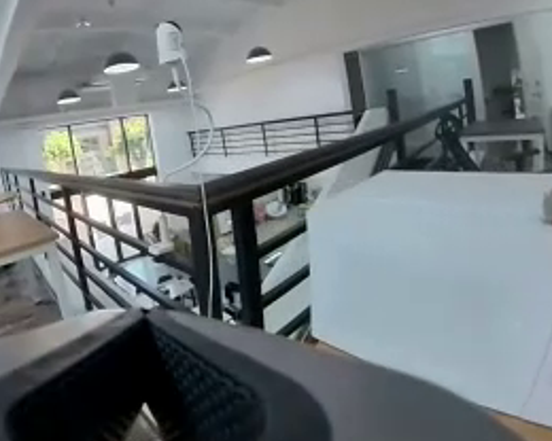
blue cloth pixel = can't see any blue cloth
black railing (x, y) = (213, 208)
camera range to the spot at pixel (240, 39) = 7.23 m
